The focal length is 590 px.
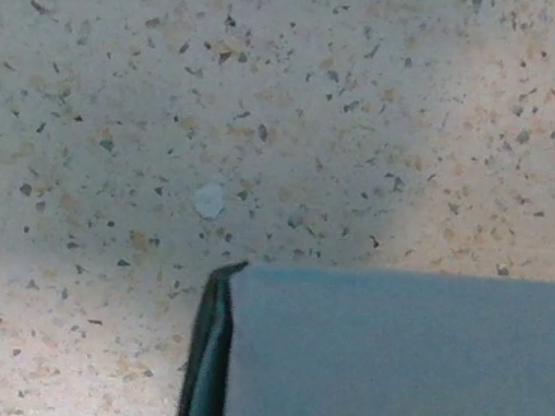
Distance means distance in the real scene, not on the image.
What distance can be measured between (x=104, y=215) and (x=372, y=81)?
0.070 metres

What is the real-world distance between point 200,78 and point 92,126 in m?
0.026

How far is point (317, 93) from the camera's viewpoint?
0.139m

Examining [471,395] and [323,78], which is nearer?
[471,395]

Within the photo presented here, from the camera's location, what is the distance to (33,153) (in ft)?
0.406

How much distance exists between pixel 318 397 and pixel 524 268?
11.2 cm

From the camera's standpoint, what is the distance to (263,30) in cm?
13.4

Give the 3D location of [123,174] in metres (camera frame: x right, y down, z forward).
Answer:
(-0.034, -0.007, 0.129)

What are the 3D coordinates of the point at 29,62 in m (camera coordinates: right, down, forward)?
(-0.052, -0.030, 0.122)

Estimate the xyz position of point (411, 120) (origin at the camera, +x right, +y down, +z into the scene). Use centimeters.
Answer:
(3.3, -2.1, 14.6)

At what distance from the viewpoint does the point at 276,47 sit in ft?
0.443

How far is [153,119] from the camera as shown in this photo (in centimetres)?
13.0

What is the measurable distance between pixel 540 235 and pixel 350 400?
113 millimetres

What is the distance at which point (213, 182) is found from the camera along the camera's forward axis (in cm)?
13.5

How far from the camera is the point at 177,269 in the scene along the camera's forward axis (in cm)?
13.5

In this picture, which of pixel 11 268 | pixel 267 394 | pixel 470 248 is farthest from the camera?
pixel 470 248

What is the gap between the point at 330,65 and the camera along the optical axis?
0.139 m

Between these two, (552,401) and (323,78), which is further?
(323,78)

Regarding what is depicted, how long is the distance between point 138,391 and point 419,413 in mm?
87

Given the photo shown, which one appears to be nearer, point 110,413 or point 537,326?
point 537,326

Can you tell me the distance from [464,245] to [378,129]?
3.9 centimetres

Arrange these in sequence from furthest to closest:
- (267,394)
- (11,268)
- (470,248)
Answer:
(470,248)
(11,268)
(267,394)

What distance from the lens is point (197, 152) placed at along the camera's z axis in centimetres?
13.3
